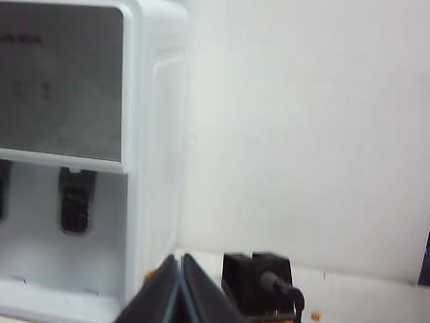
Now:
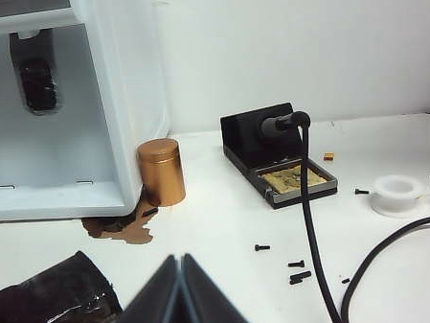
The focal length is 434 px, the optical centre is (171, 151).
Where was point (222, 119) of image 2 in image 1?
[225, 256]
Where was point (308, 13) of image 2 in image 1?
[318, 175]
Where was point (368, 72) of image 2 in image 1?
[363, 236]
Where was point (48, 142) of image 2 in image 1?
[67, 251]
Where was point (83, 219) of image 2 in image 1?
out of view
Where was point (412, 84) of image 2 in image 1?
[401, 256]
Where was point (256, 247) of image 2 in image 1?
out of view
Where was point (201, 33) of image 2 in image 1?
[221, 168]
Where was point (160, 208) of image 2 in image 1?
out of view
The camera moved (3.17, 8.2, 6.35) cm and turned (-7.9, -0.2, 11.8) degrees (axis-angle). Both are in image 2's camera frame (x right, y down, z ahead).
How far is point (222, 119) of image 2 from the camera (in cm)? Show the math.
In image 1: (225, 256)
Lens distortion: small
Corrected for the turn = (225, 256) rotated by (7.9, 0.2, -11.8) degrees = (239, 182)
Parallax in y = 182 - 119 = 63 px
Pixels from centre = 182 - 151 = 31 px
Depth = (focal length * move down - pixels from centre * move ahead) / parallax = (434 * 8.2 - 31 * 6.35) / 63 = (3558.8 - 196.85) / 63 = 3361.95 / 63 = 53.4 cm
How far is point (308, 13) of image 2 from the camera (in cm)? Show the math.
In image 1: (318, 175)
Lens distortion: small
Corrected for the turn = (318, 175) rotated by (7.9, 0.2, -11.8) degrees = (316, 84)
Parallax in y = 84 - 13 = 71 px
Pixels from centre = 84 - 151 = -67 px
Depth = (focal length * move down - pixels from centre * move ahead) / parallax = (434 * 8.2 - (-67) * 6.35) / 71 = (3558.8 - (-425.45)) / 71 = 3984.25 / 71 = 56.1 cm
